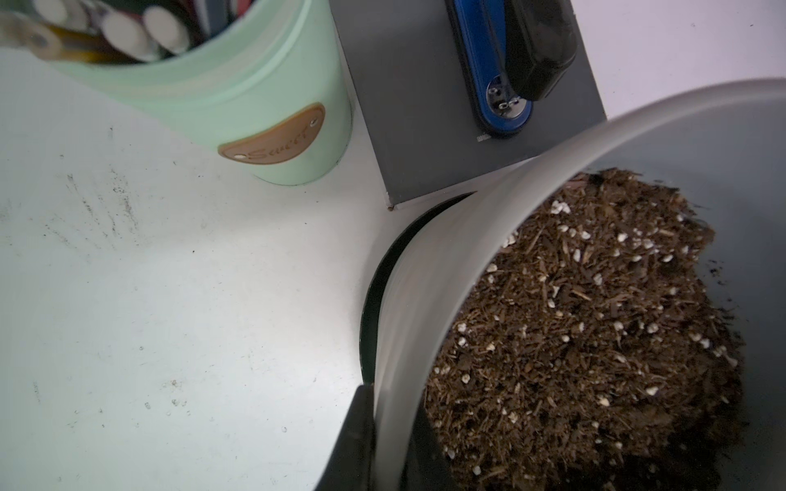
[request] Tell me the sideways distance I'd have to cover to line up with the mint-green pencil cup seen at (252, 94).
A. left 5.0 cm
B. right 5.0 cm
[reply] A.
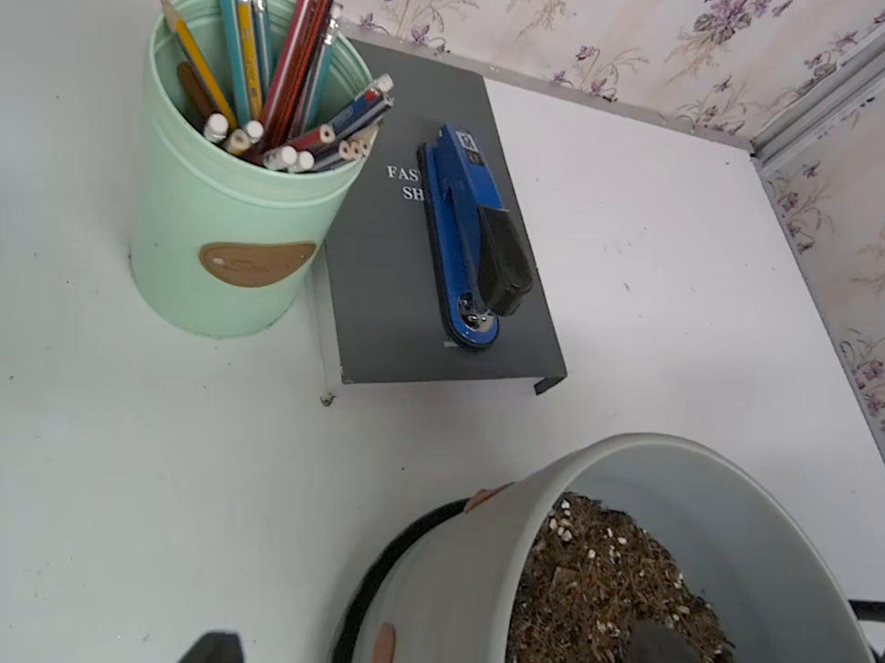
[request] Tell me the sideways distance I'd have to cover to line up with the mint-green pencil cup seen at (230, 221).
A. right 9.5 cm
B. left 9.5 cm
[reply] B.
